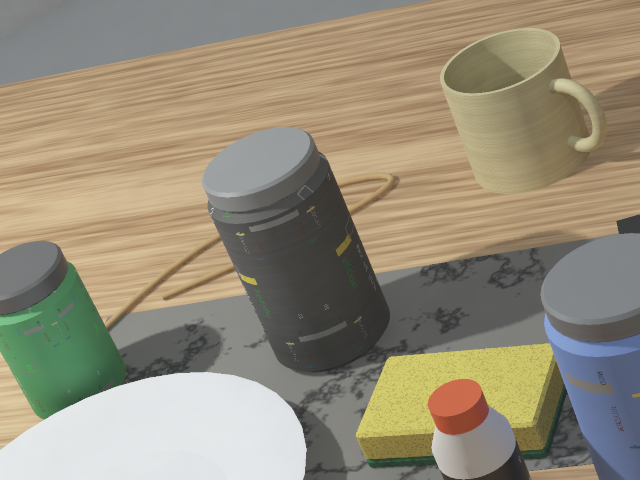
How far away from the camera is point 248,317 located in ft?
4.129

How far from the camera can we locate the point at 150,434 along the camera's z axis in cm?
116.8

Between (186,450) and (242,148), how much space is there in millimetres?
198

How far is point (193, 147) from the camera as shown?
151.0 centimetres

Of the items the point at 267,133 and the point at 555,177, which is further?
the point at 555,177

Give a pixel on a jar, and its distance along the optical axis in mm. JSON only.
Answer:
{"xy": [296, 249], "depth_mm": 1114}

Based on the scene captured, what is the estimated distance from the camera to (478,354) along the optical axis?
1.080 metres

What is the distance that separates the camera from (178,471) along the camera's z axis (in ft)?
3.709

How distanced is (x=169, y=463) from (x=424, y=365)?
0.593 ft

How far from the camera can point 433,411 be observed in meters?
0.939

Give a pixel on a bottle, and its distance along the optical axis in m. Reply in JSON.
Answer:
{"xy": [472, 436], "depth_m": 0.937}

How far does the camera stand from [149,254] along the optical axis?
138.4cm

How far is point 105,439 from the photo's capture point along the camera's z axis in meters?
1.178

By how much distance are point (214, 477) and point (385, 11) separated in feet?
2.013

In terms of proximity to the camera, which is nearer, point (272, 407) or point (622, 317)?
point (622, 317)

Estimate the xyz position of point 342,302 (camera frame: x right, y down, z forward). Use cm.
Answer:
(1.4, 4.0, 114.2)

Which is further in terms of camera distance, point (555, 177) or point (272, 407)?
point (555, 177)

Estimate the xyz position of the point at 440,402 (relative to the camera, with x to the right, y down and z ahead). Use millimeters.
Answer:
(64, 86, 943)

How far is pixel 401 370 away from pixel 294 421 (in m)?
0.073
